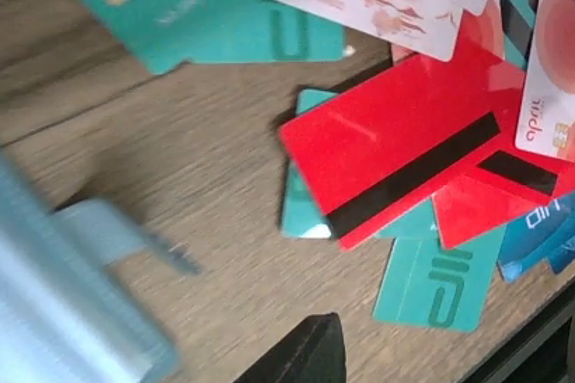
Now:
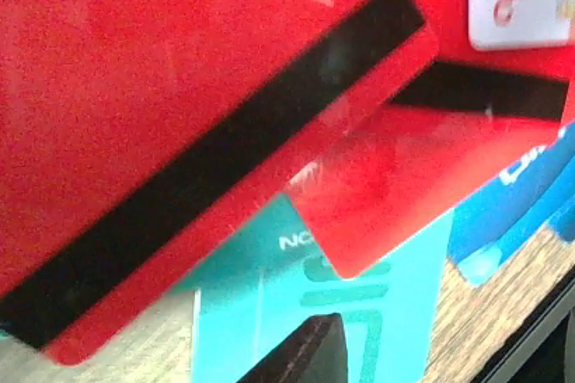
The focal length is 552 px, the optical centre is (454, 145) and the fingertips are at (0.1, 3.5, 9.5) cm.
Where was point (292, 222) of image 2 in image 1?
[432, 216]
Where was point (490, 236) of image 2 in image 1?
[518, 255]
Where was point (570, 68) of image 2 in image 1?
[557, 170]
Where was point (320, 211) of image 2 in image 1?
[443, 213]
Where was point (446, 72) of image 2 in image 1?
[502, 156]
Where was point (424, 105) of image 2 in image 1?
[492, 170]
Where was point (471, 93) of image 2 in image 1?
[512, 169]
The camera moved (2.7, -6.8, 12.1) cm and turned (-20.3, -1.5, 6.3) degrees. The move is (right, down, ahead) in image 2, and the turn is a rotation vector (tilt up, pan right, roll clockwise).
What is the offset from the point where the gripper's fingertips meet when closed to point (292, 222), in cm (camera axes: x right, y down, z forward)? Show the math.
In image 1: (432, 216)
Lens distortion: small
Corrected for the turn = (432, 216) rotated by (20.3, 1.5, -6.3) degrees = (443, 20)
Disparity in y = 20 − 222 = -202 px
Pixels from centre = 20 − 145 = -125 px
Depth = (focal length × move down − pixels from centre × move ahead) / disparity = (552 × (-6.8) − (-125) × 12.1) / (-202) = (-3753.6 − (-1512.5)) / (-202) = -2241.1 / (-202) = 11.1 cm
Right of the camera = (x − centre x) × depth / focal length = (292 − 454) × 11.1 / 552 = -3.3 cm
Down from the camera = (y − centre y) × depth / focal length = (222 − 145) × 11.1 / 552 = 1.5 cm
Offset = (right, down, depth) − fingertips = (-3.3, 1.5, 11.1) − (0.1, 3.5, 9.5) = (-3.4, -2.0, 1.6) cm
Is that point where the fingertips would close? no
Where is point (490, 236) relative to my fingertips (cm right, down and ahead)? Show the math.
In image 1: (518, 255)
Lens distortion: small
Corrected for the turn = (518, 255) rotated by (20.3, 1.5, -6.3) degrees = (533, 49)
Disparity in y = 49 − 236 = -187 px
Pixels from centre = 49 − 145 = -96 px
Depth = (focal length × move down − pixels from centre × move ahead) / disparity = (552 × (-6.8) − (-96) × 12.1) / (-187) = (-3753.6 − (-1161.6)) / (-187) = -2592 / (-187) = 13.9 cm
Right of the camera = (x − centre x) × depth / focal length = (490 − 454) × 13.9 / 552 = 0.9 cm
Down from the camera = (y − centre y) × depth / focal length = (236 − 145) × 13.9 / 552 = 2.3 cm
Offset = (right, down, depth) − fingertips = (0.9, 2.3, 13.9) − (0.1, 3.5, 9.5) = (0.8, -1.2, 4.4) cm
Is that point where the fingertips would close? no
